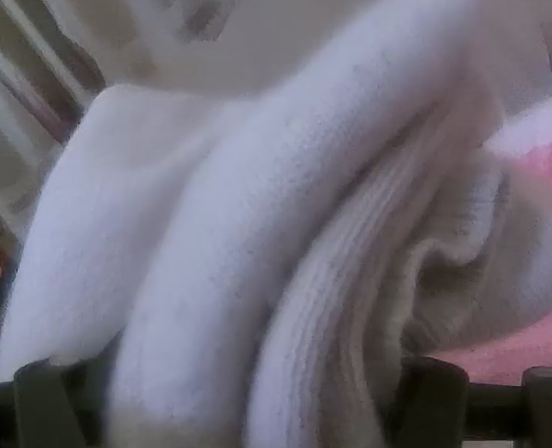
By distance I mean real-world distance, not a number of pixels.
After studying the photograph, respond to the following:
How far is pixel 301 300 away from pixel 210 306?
0.044 ft

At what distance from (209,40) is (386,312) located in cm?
69.9

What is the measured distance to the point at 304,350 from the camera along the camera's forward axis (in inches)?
3.29

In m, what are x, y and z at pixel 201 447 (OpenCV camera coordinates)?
(-0.011, 0.034, 0.082)

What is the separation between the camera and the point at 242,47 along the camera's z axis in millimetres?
724

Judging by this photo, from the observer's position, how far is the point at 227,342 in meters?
0.085

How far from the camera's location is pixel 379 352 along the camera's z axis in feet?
0.301

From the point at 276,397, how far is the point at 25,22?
2.857 feet

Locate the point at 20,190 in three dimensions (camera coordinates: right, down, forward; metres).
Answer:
(-0.533, -0.066, 1.130)

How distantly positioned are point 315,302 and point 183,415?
26 millimetres

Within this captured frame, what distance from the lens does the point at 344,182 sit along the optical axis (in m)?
0.090

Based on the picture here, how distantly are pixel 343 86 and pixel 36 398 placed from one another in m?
0.067

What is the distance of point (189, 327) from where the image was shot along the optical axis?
0.278ft

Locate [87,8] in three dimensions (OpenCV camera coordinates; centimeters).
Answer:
(-25.7, -29.5, 72.6)

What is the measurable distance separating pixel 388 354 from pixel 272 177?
0.113ft

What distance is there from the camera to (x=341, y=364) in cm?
8.6

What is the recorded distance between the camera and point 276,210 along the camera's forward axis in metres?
0.086

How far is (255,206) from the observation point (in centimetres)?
8.6
